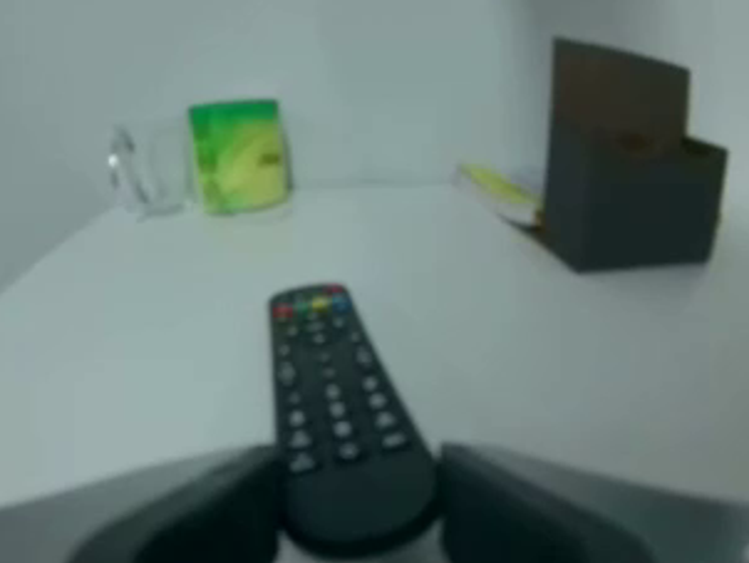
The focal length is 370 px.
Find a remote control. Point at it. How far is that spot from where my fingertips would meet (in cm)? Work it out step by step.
Where the fingertips would meet: at (381, 435), depth ≈ 11.0 cm
Remote control: at (343, 412), depth ≈ 11.4 cm
Ahead = object depth - fingertip depth = 11.4 - 11.0 = 0.4 cm
Right of the fingertips ≈ -1.2 cm
Down from the fingertips ≈ -0.6 cm
Distance = √(ahead² + right² + down²) = √(0.4² + (-1.2)² + (-0.6)²) = 1.4 cm
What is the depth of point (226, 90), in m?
0.38
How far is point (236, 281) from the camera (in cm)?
24.4
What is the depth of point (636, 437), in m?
0.13
